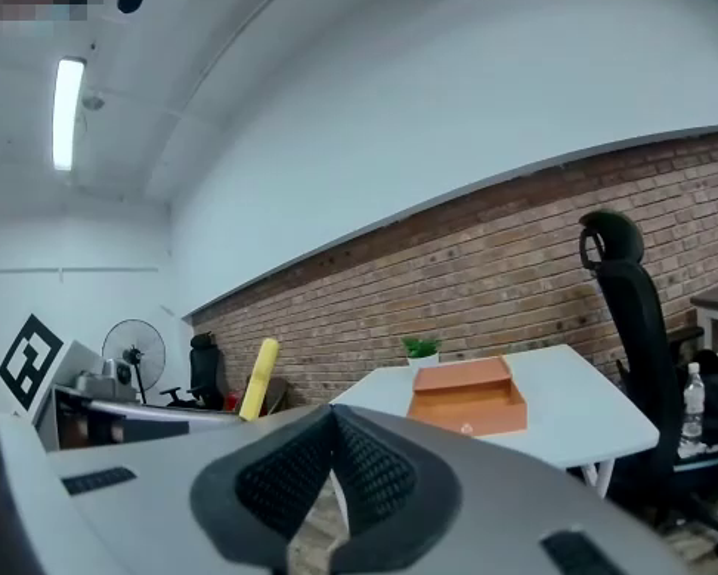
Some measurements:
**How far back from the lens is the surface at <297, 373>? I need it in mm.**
Approximately 1515 millimeters.

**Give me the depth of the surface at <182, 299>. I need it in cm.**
Looks like 232.8 centimeters.

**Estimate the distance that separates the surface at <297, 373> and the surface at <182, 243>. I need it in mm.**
Close to 2312 millimeters.

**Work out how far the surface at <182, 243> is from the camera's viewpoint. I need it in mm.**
It's about 2317 millimeters away.

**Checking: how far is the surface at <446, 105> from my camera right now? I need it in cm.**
Estimated at 86.9 centimeters.

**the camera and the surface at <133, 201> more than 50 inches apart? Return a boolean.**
True

